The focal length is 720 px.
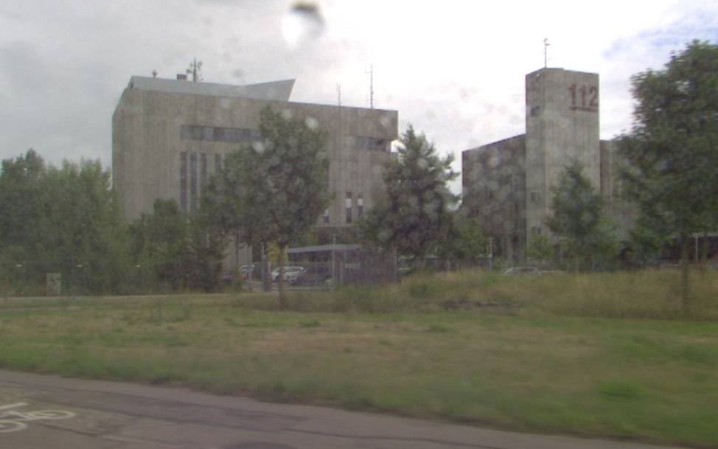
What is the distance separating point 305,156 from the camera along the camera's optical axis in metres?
25.0

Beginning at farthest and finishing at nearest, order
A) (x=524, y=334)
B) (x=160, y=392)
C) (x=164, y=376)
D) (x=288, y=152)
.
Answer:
(x=288, y=152)
(x=524, y=334)
(x=164, y=376)
(x=160, y=392)

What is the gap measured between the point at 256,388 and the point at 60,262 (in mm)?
40980

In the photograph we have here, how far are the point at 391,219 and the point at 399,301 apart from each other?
17813 mm

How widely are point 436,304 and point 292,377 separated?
1480 cm

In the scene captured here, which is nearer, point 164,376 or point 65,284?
point 164,376

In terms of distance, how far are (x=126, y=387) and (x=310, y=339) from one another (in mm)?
6044

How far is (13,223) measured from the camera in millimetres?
29882

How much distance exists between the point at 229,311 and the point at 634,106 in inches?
539

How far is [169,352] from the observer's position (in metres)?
11.0

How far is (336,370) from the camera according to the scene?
9.16 metres

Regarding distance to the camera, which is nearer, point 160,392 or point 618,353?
point 160,392

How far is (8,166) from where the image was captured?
3083 centimetres

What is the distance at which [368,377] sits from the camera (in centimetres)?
890

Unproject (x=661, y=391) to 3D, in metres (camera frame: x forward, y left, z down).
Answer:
(8.13, -3.33, 1.78)

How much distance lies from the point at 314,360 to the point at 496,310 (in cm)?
1289

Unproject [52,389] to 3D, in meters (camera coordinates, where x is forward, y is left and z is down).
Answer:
(8.13, 3.56, 1.84)

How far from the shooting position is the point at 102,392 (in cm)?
784

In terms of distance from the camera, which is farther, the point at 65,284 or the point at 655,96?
the point at 65,284

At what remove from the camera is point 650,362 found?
35.4 ft

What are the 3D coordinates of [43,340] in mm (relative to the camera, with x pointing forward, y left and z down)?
(13888, 6239, 2198)

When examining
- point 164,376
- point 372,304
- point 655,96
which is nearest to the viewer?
point 164,376

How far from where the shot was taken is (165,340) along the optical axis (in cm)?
1355
